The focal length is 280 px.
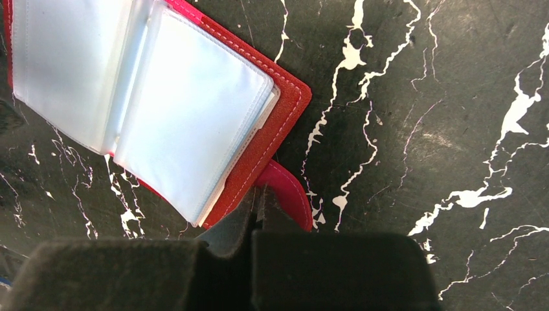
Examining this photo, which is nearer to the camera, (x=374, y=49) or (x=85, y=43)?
(x=374, y=49)

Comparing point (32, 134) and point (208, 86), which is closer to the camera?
point (208, 86)

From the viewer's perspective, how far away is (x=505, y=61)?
0.325ft

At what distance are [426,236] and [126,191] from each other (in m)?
0.182

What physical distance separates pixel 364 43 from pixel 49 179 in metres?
0.233

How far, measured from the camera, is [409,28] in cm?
10.3

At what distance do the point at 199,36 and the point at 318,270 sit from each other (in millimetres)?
115

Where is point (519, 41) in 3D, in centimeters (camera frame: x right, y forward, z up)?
(8.4, 9.6, 4.0)

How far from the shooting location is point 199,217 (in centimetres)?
15.7

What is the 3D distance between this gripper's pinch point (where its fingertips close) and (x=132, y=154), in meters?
0.074

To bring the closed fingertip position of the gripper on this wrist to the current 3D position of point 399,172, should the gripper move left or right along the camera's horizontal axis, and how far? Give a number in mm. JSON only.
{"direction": "right", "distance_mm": 64}

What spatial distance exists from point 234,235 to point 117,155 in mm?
116

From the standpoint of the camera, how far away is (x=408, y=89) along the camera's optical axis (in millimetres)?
112

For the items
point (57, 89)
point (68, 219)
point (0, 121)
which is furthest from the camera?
point (68, 219)

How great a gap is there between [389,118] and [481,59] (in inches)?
1.46

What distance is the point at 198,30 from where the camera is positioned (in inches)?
4.71

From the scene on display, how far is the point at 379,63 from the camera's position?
111mm

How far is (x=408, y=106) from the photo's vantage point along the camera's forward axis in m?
0.115

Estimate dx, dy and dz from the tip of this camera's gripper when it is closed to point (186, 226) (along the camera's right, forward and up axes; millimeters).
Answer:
(-51, 35, -27)

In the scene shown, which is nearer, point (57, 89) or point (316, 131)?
point (316, 131)

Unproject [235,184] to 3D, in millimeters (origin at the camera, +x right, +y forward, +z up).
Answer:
(-20, 142, -13)

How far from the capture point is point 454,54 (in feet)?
0.336

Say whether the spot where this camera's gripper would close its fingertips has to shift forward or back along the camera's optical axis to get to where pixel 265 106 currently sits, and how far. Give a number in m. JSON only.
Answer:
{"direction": "back", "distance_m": 0.029}

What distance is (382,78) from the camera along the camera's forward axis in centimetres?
11.3

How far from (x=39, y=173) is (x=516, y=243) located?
0.297 metres

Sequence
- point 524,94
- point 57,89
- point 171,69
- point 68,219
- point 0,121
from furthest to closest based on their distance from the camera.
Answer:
1. point 68,219
2. point 0,121
3. point 57,89
4. point 171,69
5. point 524,94

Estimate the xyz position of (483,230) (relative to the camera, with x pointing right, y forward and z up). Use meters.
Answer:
(0.096, 0.127, -0.033)
